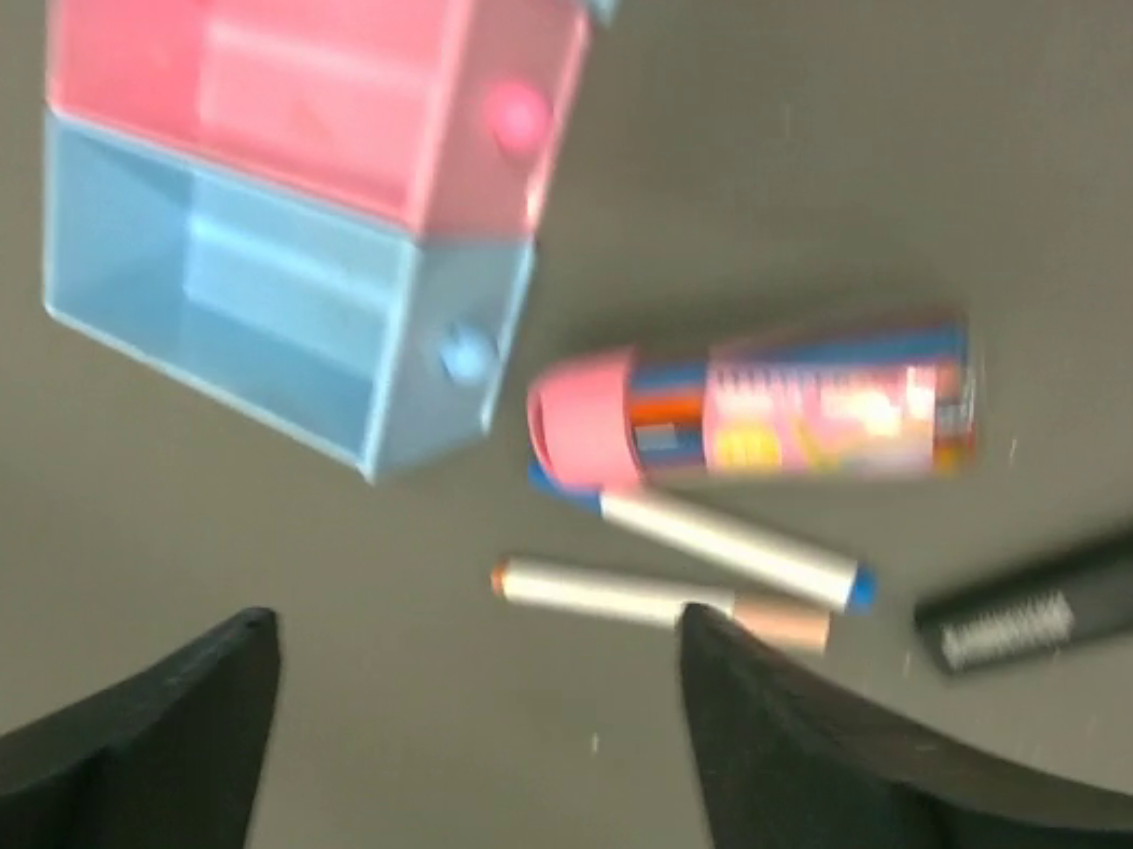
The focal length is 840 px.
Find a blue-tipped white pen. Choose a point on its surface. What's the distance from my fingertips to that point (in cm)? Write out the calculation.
Where the fingertips would meet: at (475, 627), depth ≈ 14.9 cm
Blue-tipped white pen: at (800, 569), depth ≈ 27.1 cm
Ahead = object depth - fingertip depth = 27.1 - 14.9 = 12.2 cm
Right of the fingertips ≈ 10.6 cm
Down from the fingertips ≈ -0.3 cm
Total distance = √(ahead² + right² + down²) = √(12.2² + 10.6² + (-0.3)²) = 16.2 cm
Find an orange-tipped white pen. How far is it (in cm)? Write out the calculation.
Pixel: (537, 582)
Edges: (492, 574), (827, 631)
Span in the image = √((827 - 492)² + (631 - 574)²) = 340 px
Real span ≈ 12.2 cm
Distance from the camera = focal length · real span / span in the image = 840 · 12.2 / 340 = 30.1 cm
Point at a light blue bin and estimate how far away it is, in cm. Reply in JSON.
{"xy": [356, 335], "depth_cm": 33.9}
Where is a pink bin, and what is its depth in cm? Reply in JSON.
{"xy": [395, 102], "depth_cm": 30.8}
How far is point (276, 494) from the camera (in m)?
0.387
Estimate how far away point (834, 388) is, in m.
0.222
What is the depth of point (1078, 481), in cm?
23.6
